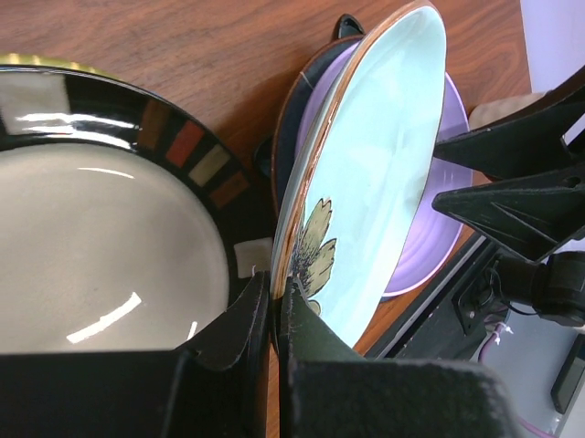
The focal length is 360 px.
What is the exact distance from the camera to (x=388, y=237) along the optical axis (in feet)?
0.818

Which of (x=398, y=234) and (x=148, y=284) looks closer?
(x=148, y=284)

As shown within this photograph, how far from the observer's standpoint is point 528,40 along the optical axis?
0.554 metres

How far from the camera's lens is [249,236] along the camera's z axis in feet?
0.756

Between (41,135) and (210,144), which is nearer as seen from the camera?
(41,135)

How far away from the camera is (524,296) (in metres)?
0.472

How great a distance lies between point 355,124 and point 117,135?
0.397 feet

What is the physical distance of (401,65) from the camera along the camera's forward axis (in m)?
0.173

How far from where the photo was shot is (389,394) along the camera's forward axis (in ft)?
0.103

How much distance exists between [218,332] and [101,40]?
0.699 feet

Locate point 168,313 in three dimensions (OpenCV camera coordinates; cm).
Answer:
(-7.6, 5.4, 20.9)

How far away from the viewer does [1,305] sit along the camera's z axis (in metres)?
0.161

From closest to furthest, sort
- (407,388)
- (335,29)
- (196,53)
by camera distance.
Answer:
(407,388) → (196,53) → (335,29)

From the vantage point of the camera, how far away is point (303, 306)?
0.343 ft

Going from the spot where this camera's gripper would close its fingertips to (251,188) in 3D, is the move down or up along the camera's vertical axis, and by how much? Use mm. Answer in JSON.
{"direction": "up", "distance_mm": 46}

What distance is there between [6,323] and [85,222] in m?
0.056

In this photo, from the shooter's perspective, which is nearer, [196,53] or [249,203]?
[249,203]

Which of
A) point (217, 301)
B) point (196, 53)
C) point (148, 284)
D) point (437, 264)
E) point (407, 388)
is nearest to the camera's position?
point (407, 388)

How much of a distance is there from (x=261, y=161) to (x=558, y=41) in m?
0.588

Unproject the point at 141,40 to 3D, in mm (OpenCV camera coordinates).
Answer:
(-101, -117, 227)

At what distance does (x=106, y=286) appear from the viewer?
0.617 feet

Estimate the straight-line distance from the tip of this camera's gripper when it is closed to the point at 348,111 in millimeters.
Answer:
78

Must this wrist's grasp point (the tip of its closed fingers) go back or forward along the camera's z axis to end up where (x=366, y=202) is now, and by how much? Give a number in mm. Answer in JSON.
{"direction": "forward", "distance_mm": 63}

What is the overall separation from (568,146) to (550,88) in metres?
0.436

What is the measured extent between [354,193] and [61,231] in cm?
15.0

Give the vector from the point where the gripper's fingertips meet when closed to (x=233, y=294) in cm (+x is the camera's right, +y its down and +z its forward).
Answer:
(-3.3, 2.2, 8.1)

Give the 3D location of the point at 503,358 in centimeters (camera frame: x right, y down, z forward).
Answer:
(33.0, 22.0, 56.8)
